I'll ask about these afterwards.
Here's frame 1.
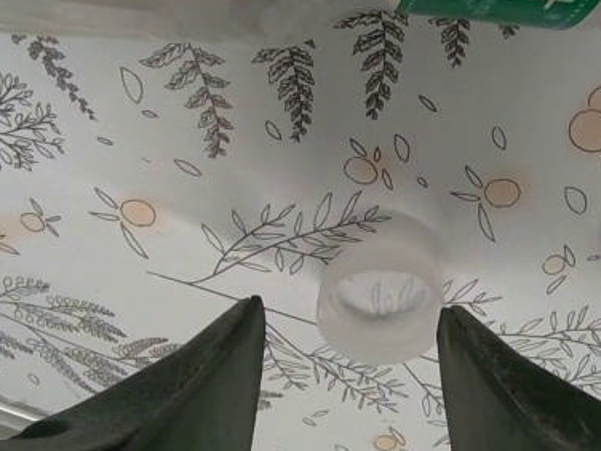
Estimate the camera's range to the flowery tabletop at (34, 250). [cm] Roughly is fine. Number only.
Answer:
17
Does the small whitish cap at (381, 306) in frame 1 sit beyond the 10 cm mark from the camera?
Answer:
yes
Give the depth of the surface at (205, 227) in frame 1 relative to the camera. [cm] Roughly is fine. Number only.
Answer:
16
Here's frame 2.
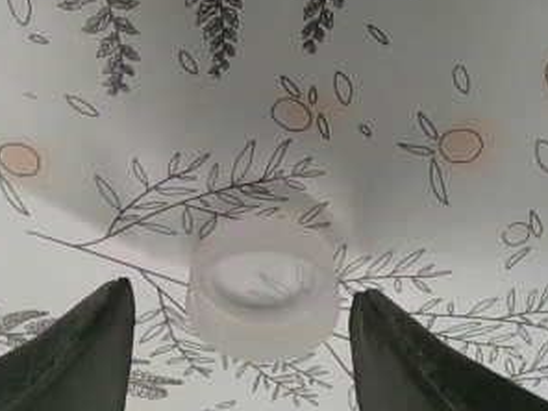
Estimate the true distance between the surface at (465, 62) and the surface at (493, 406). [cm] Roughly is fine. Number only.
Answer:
7
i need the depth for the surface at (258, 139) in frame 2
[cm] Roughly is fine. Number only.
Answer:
14
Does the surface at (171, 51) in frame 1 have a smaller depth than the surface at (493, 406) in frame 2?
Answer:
no
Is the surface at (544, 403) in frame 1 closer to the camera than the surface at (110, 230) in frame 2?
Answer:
yes
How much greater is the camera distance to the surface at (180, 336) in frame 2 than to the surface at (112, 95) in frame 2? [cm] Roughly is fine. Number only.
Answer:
4
